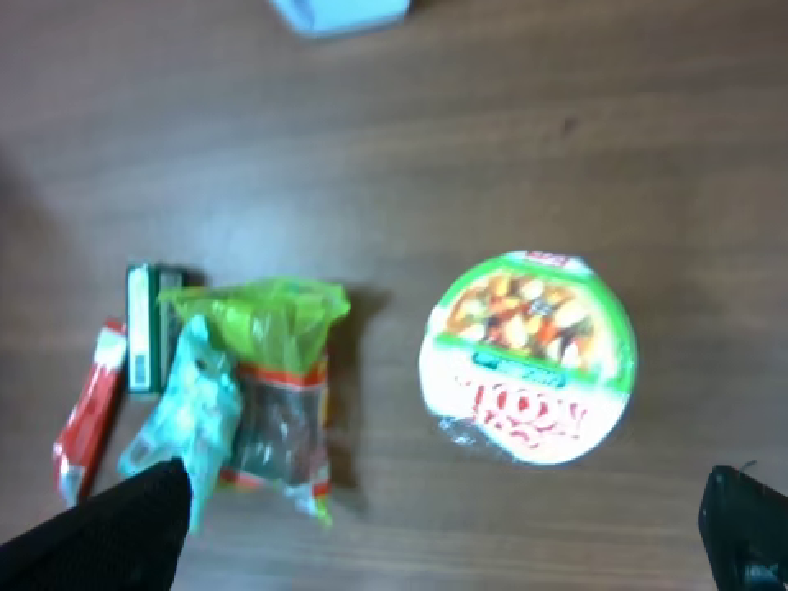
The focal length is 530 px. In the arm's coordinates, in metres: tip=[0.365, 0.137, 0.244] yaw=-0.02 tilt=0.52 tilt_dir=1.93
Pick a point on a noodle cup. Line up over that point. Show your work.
Noodle cup: at (529, 353)
Where the gripper would land: (513, 388)
Error right in the picture ≈ 0.007 m
Error up in the picture ≈ 0.015 m
Picture right, in the arm's axes = (cos(yaw), sin(yaw)) = (cos(-0.02), sin(-0.02)) = (1.000, -0.020)
Picture up, in the arm's axes = (-sin(yaw), cos(yaw)) = (0.020, 1.000)
Move = error right × picture right + error up × picture up = 0.007 × (1.000, -0.020) + 0.015 × (0.020, 1.000) = (0.007, 0.015) m
Target = tip + move = (0.365, 0.137) + (0.007, 0.015) = (0.372, 0.152) m
Distance to move = √(0.007² + 0.015²) = 0.017 m
Already lined up (within 0.02 m)? 0.017 < 0.02, so yes
